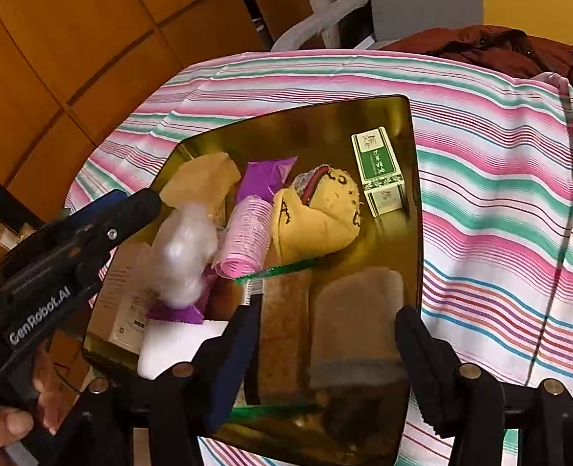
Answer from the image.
the depth at the yellow pouch seen at (321, 222), in inches?

8.5 in

Estimate how far from the lens the tan sock seen at (355, 330) is. Use inches.

5.9 in

How far back from the lens is the long cracker pack seen at (282, 330), in inches?

7.3 in

Between the point at (170, 56) and the pink roll seen at (248, 242), which is further from where the shot was taken?

the point at (170, 56)

If you measured straight from the yellow pouch seen at (321, 222) to the pink roll seen at (248, 242) with a ruler, what would you get, in inches?

2.3 in

Camera distance of the striped tablecloth seen at (570, 232), in inches?

5.9 in

